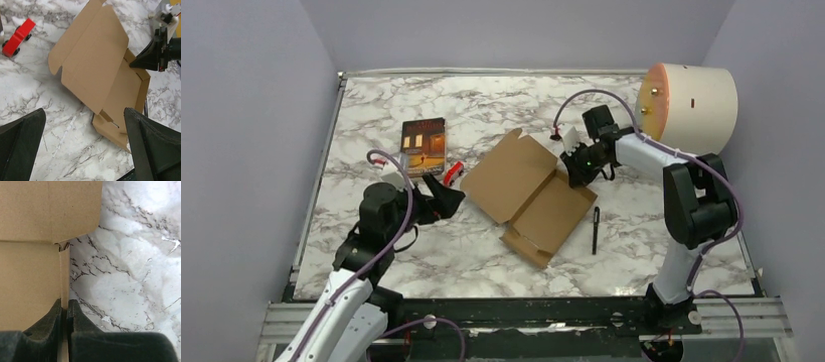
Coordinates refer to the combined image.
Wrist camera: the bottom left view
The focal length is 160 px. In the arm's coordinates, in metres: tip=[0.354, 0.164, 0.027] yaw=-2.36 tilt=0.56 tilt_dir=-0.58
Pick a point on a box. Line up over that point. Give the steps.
Box: pixel (2, 264)
Going straight down, the gripper lands at: (68, 296)
Gap right in the picture ≈ -0.060 m
Gap up in the picture ≈ 0.032 m
Picture right, in the arm's axes = (cos(yaw), sin(yaw)) = (cos(-2.36), sin(-2.36)) = (-0.710, -0.704)
Picture up, in the arm's axes = (-sin(yaw), cos(yaw)) = (0.704, -0.710)
Move = gap right × picture right + gap up × picture up = -0.060 × (-0.710, -0.704) + 0.032 × (0.704, -0.710) = (0.065, 0.020) m
New position = tip + move = (0.354, 0.164) + (0.065, 0.020) = (0.419, 0.184) m
Distance to move = √(0.065² + 0.020²) = 0.068 m
Lined up to begin with (within 0.02 m)? 0.068 ≥ 0.02, so no
